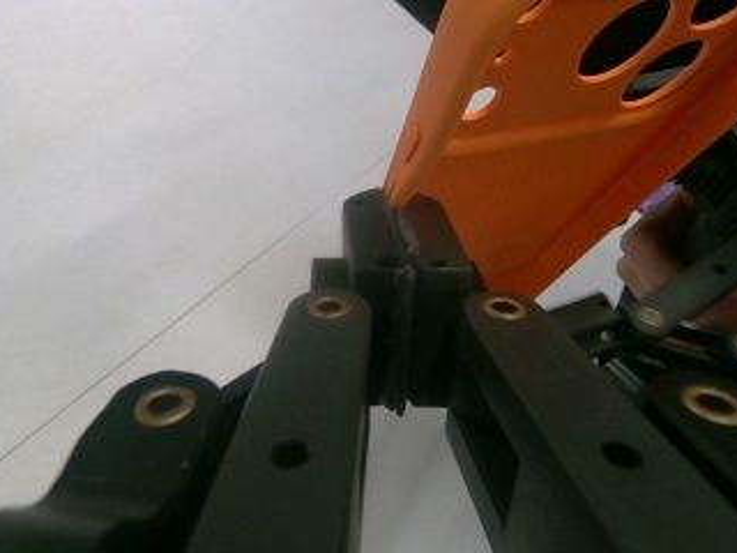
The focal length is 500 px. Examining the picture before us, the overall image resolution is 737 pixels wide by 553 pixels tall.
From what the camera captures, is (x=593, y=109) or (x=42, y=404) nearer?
(x=593, y=109)

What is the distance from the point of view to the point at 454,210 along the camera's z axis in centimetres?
14.3

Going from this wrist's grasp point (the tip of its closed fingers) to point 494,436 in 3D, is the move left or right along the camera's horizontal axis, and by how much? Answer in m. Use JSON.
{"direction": "right", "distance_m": 0.018}

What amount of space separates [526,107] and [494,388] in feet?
0.23

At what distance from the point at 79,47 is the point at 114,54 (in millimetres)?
18

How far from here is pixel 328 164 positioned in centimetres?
31.7

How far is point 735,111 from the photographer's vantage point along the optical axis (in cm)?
12.5

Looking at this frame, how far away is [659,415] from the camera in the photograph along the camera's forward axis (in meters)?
0.06

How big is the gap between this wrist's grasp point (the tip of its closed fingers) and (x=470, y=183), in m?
0.04

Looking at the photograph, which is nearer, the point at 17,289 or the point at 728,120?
the point at 728,120

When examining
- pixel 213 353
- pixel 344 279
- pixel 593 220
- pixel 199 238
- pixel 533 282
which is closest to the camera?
pixel 344 279

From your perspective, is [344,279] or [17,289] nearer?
[344,279]

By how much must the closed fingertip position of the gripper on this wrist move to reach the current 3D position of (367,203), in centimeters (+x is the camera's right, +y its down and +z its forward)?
(-0.2, -1.2, 1.0)

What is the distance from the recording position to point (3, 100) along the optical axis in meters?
0.24

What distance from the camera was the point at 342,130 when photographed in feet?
1.12

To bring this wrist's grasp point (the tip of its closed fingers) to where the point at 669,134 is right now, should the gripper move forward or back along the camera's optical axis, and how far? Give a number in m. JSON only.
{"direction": "forward", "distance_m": 0.034}

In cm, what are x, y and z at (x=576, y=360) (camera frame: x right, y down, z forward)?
(2.8, 1.1, 6.9)

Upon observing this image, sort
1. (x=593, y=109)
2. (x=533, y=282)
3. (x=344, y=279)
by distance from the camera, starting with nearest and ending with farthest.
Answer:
(x=344, y=279) → (x=593, y=109) → (x=533, y=282)

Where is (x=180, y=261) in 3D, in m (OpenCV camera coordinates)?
(-0.091, -0.007, 0.240)

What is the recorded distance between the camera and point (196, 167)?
27.1cm

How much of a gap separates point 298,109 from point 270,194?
0.08m

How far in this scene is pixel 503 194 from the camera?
0.14 m

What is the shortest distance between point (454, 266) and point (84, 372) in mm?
174

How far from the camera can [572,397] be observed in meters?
0.06

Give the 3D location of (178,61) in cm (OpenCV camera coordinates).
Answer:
(-11.7, -13.3, 30.4)

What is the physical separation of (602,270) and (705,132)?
276 mm

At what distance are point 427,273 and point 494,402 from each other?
1.02 inches
